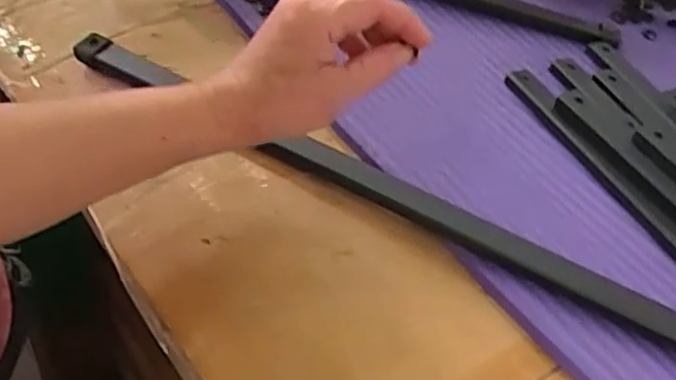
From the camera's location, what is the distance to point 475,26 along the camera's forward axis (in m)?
0.612

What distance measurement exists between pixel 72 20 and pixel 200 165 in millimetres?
185

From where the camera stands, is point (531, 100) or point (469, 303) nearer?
point (469, 303)

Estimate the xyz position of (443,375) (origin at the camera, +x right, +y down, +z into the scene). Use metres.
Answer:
(0.055, 0.097, 0.377)

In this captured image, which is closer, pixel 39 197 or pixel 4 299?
pixel 39 197

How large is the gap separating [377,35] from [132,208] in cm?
18.6

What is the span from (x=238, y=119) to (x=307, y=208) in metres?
0.094

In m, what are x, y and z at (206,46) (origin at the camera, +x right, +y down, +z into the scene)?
(-0.097, -0.106, 0.543)

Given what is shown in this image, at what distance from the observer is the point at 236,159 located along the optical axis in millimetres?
461

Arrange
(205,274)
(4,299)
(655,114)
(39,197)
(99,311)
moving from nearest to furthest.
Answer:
1. (39,197)
2. (205,274)
3. (655,114)
4. (4,299)
5. (99,311)

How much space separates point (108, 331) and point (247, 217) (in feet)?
1.564

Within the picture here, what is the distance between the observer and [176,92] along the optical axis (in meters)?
0.374

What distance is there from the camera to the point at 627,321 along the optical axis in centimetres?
40.9

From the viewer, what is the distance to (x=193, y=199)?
0.453m

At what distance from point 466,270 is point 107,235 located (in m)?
0.216

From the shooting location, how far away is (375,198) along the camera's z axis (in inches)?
17.62

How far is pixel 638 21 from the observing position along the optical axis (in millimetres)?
674

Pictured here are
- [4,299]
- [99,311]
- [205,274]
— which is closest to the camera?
[205,274]

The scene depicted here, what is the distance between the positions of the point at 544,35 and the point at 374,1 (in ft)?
0.990

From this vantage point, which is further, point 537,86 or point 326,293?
point 537,86

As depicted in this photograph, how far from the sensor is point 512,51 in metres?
0.594

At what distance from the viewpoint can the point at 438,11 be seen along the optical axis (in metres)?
0.613

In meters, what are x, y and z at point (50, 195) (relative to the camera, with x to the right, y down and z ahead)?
(-0.149, 0.003, 0.382)
